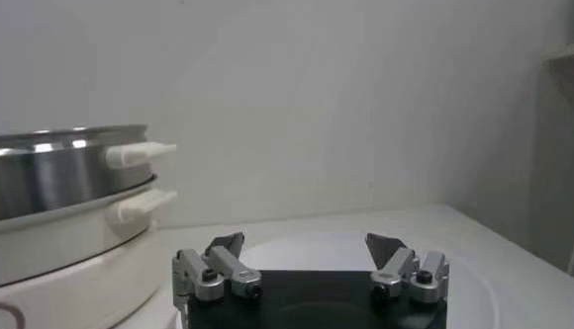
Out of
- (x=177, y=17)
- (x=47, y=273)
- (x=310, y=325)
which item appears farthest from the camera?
(x=177, y=17)

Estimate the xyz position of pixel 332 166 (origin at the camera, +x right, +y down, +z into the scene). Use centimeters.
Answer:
(9.9, 0.4, 71.4)

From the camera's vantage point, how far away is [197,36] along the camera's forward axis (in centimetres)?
66.2

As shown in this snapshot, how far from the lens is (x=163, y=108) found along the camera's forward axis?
68.6cm

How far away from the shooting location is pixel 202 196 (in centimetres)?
72.2

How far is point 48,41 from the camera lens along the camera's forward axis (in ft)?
2.193

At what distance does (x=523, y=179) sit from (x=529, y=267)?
0.394 m

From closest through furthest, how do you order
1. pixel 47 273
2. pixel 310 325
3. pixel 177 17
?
1. pixel 310 325
2. pixel 47 273
3. pixel 177 17

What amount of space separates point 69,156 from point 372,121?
1.817 ft

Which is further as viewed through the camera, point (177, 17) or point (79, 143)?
point (177, 17)

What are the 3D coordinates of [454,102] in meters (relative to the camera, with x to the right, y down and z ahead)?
(0.362, -0.134, 0.692)

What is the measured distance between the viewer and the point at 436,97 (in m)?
0.689

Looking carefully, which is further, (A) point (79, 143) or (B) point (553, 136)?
(B) point (553, 136)

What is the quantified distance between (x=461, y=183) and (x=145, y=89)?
72.1 centimetres

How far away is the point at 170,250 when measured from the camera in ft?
1.987

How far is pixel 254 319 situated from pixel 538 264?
458 millimetres

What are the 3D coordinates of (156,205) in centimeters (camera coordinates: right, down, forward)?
(-15.9, 5.1, 39.7)

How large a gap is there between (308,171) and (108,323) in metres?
0.460

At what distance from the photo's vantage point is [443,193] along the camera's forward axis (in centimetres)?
72.8

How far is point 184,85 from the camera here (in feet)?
2.225

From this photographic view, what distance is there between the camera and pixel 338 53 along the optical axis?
669mm

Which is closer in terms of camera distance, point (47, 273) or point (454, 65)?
point (47, 273)

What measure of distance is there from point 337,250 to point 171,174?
41.1 cm
